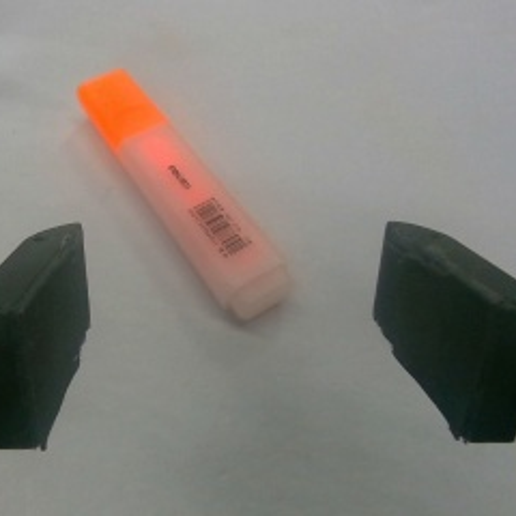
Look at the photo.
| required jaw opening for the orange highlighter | 23 mm |
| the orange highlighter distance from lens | 160 mm |
